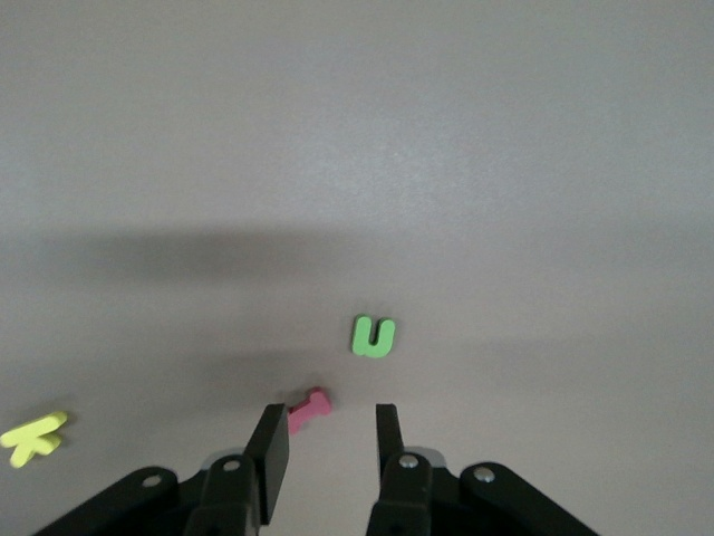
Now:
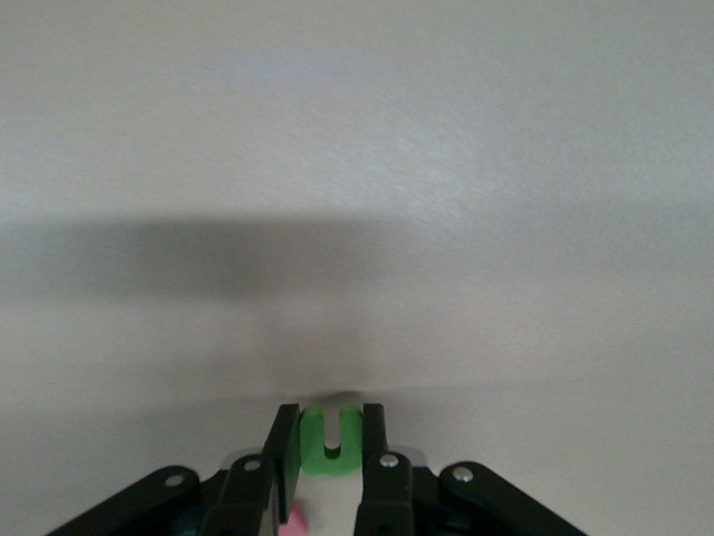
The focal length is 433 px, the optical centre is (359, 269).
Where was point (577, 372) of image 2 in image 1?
[510, 306]
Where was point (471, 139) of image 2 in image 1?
[443, 155]
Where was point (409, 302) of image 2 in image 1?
[403, 257]
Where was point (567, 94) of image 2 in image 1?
[504, 128]
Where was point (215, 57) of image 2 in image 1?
[287, 102]
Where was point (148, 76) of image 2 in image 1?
[246, 113]
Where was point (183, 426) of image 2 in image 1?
[258, 333]
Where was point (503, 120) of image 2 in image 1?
[464, 144]
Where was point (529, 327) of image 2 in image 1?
[479, 276]
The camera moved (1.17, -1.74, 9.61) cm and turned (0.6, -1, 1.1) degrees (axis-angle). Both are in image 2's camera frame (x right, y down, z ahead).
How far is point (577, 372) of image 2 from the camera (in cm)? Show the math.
In image 1: (510, 306)
Lens distortion: small
Without the rotation = (510, 306) rotated by (-0.6, 1, -1.1) degrees = (519, 308)
Disparity in y = 308 - 372 = -64 px
Pixels from centre = 308 - 269 = 39 px
Depth = (focal length * move down - pixels from centre * move ahead) / disparity = (433 * (-1.74) - 39 * 9.61) / (-64) = (-753.42 - 374.79) / (-64) = -1128.21 / (-64) = 17.6 cm
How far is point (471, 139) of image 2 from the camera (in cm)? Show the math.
In image 1: (443, 155)
Lens distortion: small
Without the rotation = (443, 155) rotated by (-0.6, 1, -1.1) degrees = (448, 158)
Disparity in x = 448 - 471 = -23 px
Pixels from centre = 448 - 359 = 89 px
Depth = (focal length * move right - pixels from centre * move ahead) / disparity = (433 * 1.17 - 89 * 9.61) / (-23) = (506.61 - 855.29) / (-23) = -348.68 / (-23) = 15.2 cm
